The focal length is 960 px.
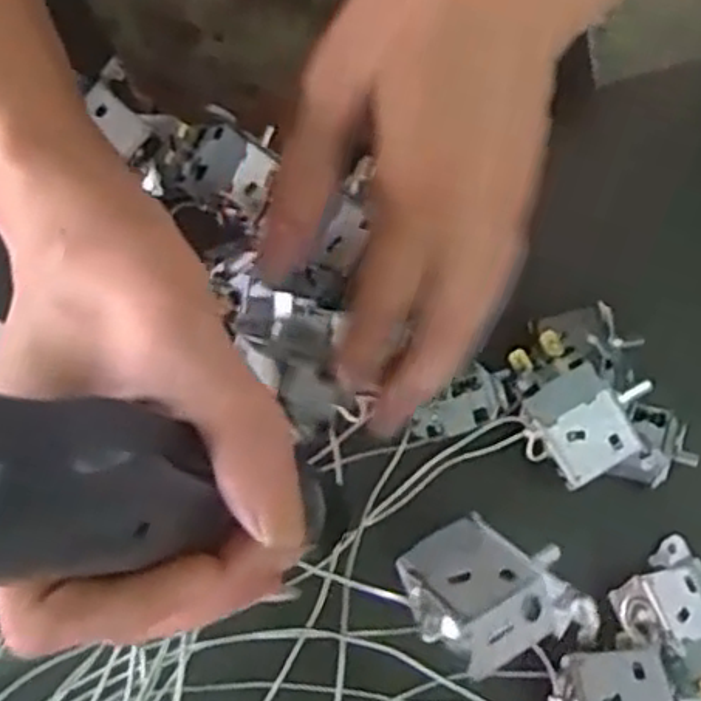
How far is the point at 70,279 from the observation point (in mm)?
239

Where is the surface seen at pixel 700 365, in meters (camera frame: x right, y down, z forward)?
(0.174, 0.008, 0.480)

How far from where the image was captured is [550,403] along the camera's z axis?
0.360 metres

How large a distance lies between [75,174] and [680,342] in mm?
334

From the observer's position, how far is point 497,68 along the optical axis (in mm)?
286

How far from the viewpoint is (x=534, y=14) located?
28.7 centimetres

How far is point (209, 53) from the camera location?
0.568 m

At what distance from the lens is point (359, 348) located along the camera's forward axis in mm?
311

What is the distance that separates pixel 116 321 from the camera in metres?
0.229

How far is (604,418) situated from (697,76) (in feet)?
0.740

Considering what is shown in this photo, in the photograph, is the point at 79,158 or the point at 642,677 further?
the point at 642,677

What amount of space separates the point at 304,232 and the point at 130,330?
0.077 metres

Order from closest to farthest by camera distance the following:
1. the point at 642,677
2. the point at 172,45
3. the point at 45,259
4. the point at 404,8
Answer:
the point at 45,259, the point at 404,8, the point at 642,677, the point at 172,45

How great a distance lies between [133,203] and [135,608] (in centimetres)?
10.6

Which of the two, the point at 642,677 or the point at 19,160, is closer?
the point at 19,160

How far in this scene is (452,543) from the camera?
31.5 cm

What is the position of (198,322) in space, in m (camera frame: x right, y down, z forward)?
(-0.036, -0.007, 0.229)

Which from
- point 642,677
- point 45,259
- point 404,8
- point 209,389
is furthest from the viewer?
point 642,677

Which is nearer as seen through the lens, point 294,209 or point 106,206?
point 106,206

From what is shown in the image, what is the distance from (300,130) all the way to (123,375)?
0.101 meters

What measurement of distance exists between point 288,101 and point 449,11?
0.354 metres

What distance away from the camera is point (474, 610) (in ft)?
0.949

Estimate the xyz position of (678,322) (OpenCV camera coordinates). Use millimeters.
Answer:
(166, -14, 488)
